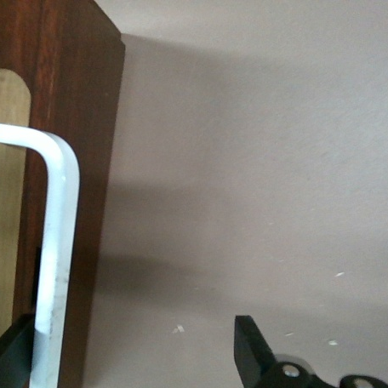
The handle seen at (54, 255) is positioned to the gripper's left.
